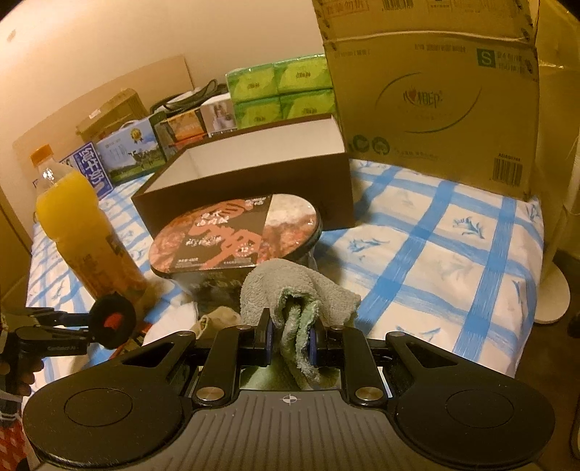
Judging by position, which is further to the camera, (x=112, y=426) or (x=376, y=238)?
(x=376, y=238)

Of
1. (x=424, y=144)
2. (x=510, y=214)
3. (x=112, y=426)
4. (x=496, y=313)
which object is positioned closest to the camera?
(x=112, y=426)

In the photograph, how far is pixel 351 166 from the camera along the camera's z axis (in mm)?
534

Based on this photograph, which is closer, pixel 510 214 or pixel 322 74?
pixel 510 214

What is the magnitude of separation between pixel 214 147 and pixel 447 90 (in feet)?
1.586

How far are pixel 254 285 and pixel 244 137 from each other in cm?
47.5

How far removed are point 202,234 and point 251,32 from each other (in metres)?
1.352

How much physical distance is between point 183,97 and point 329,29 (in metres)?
1.283

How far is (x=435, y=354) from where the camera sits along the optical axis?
73 mm

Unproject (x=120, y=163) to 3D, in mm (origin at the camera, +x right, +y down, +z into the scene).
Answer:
(-638, -329, 842)

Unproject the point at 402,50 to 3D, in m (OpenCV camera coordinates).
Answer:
(0.185, -0.328, 0.326)

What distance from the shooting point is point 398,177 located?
457 mm

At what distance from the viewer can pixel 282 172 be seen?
0.339 m

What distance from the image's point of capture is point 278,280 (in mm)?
146

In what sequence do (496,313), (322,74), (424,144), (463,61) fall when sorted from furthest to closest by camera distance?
(322,74) > (424,144) > (463,61) > (496,313)

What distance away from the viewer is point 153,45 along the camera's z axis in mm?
1307

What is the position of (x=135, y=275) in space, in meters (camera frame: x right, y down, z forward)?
(-0.215, 0.035, 0.334)

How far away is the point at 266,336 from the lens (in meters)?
0.097

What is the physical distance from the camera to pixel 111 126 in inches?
43.47

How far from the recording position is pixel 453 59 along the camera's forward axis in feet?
0.913

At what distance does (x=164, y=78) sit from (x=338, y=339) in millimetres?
2030

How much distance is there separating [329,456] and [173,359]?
53 mm

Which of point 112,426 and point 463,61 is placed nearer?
point 112,426
